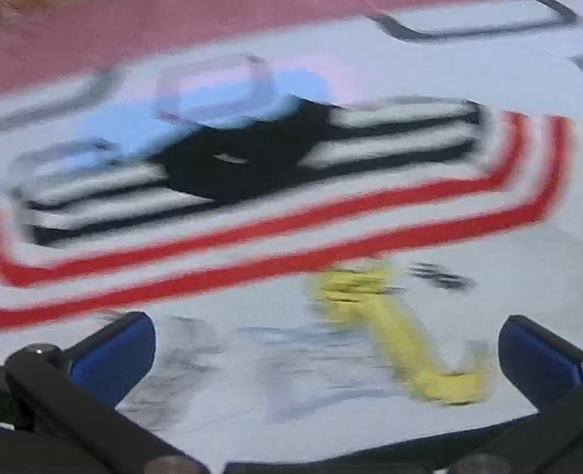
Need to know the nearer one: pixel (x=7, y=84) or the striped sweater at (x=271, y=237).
The striped sweater at (x=271, y=237), it seems.

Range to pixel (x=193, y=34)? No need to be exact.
Around 1268 mm.

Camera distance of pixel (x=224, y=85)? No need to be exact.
525 mm.

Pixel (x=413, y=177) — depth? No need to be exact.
That's 377 mm.

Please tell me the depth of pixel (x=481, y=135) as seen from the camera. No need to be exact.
Around 399 mm.

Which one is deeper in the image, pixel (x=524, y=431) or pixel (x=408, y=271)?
Probably pixel (x=408, y=271).

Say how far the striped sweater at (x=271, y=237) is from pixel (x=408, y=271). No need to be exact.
My estimate is 95 mm.

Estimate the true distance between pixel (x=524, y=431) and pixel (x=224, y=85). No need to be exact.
~503 mm

